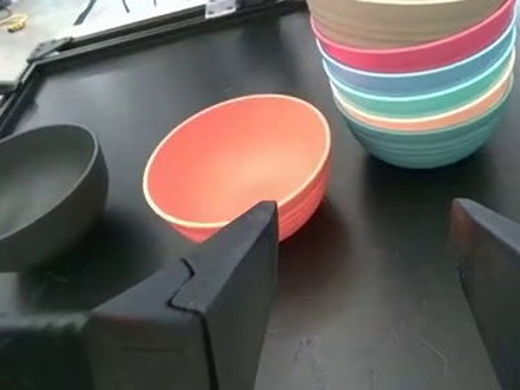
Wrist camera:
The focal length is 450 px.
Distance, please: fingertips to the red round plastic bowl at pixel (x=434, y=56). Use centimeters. 20.7 cm
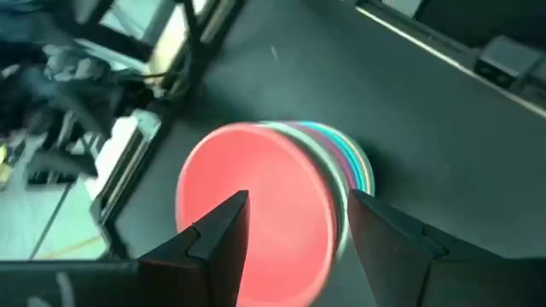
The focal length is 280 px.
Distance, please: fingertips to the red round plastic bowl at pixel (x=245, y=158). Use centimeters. 13.4 cm
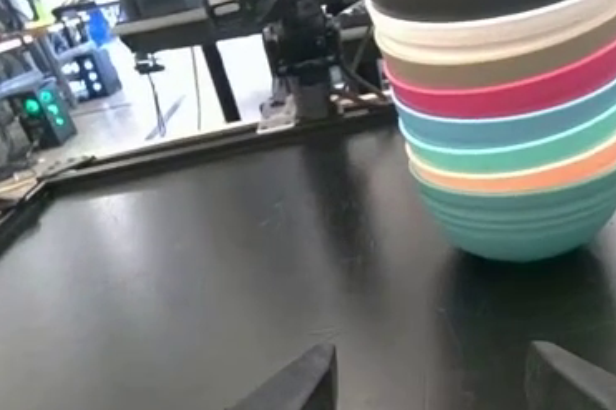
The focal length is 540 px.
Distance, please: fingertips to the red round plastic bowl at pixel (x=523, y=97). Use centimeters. 19.6 cm
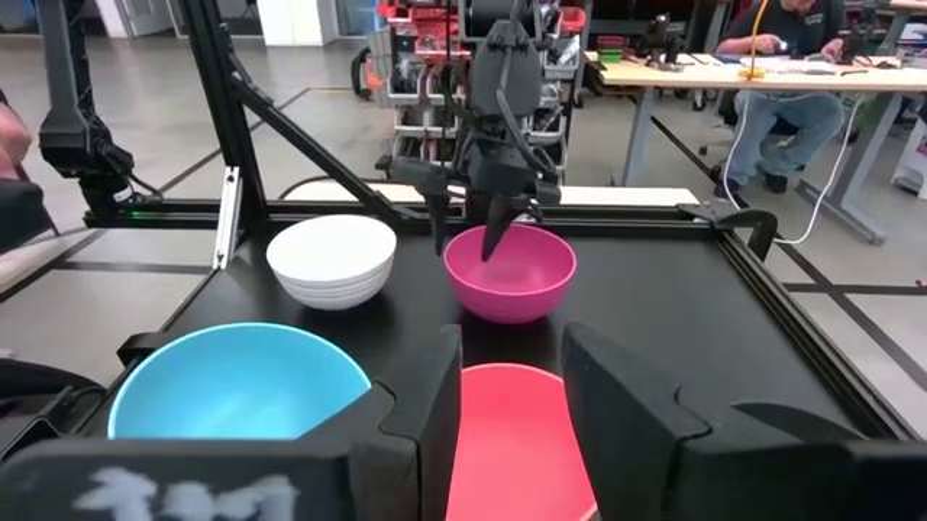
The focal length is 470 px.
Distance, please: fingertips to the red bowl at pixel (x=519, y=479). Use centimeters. 29.3 cm
